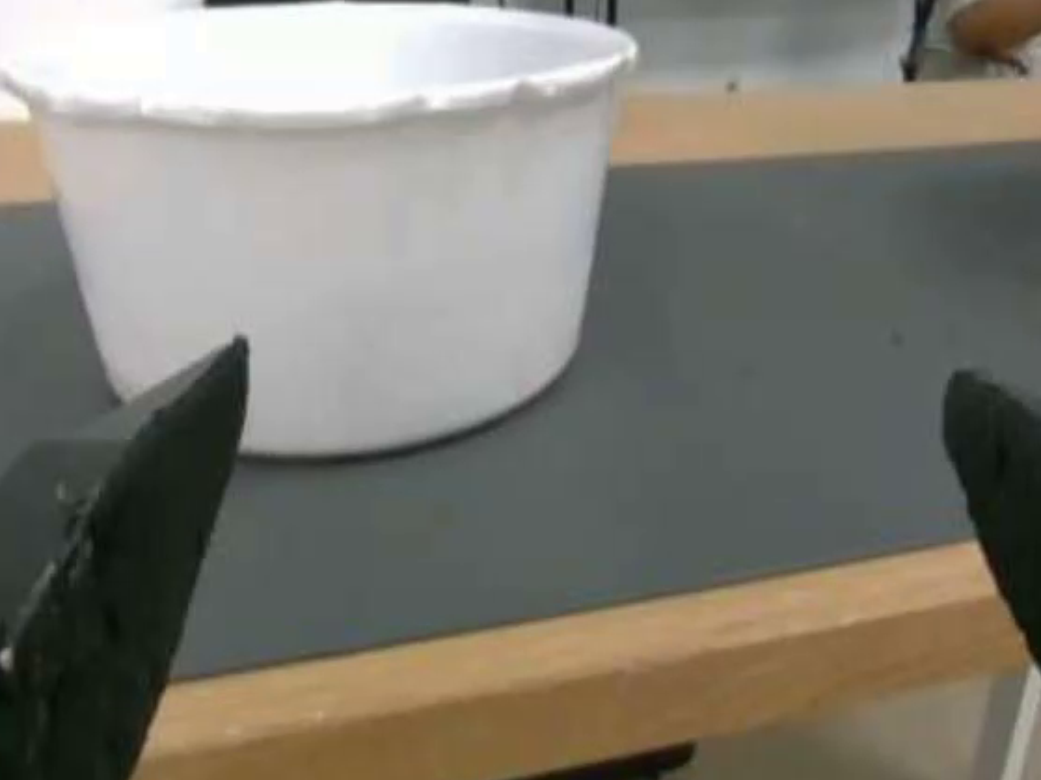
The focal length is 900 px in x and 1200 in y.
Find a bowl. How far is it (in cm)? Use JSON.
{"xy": [328, 229], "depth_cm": 27.4}
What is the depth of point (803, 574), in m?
0.277
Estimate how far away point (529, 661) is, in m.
0.244
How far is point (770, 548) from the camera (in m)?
0.285
